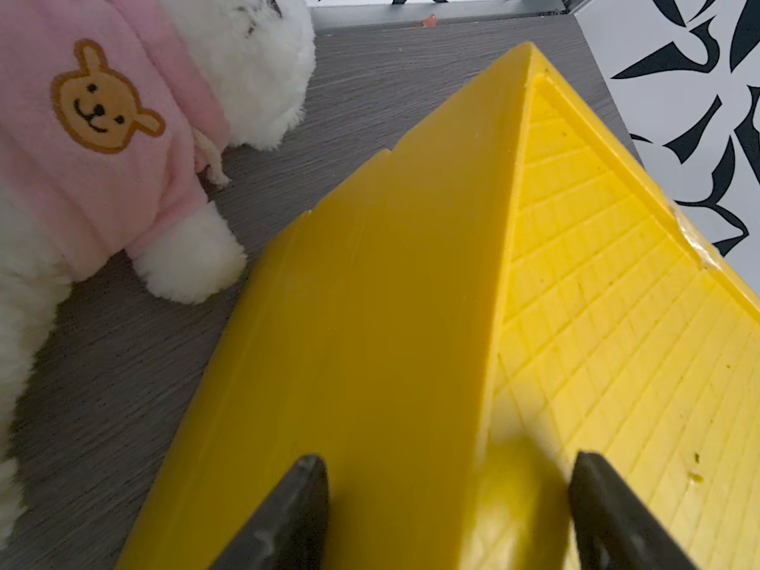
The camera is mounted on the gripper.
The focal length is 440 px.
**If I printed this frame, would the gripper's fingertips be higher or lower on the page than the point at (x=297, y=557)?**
higher

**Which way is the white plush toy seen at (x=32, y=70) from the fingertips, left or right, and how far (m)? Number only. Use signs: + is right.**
-0.141

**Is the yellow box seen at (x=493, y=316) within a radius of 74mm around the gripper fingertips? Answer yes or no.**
yes

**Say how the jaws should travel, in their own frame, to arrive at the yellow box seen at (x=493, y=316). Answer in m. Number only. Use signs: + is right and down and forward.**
(0.011, -0.033, 0.011)

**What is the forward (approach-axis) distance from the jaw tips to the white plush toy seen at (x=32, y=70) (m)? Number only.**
0.097

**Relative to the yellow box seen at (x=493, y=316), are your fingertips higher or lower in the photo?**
lower

